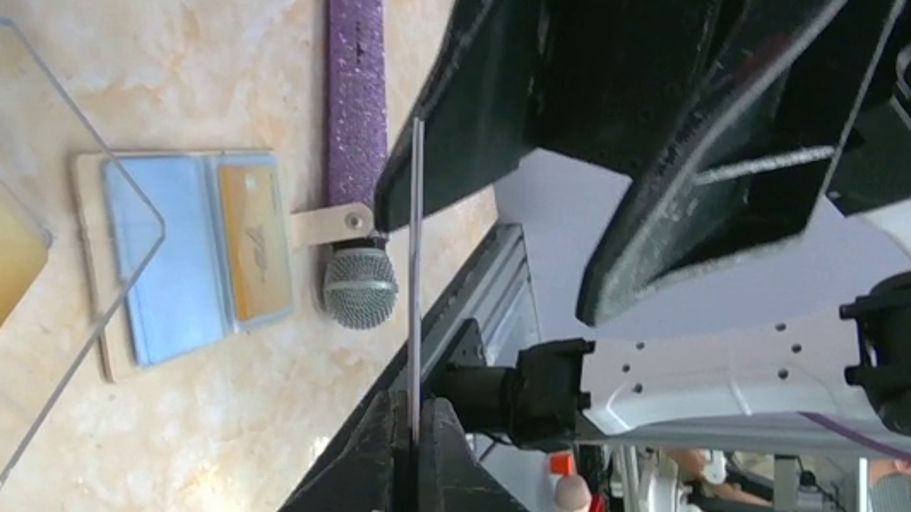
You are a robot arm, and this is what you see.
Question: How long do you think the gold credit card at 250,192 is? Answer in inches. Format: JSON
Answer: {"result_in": 3.5}

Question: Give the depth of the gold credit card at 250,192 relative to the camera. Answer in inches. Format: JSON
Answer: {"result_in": 16.7}

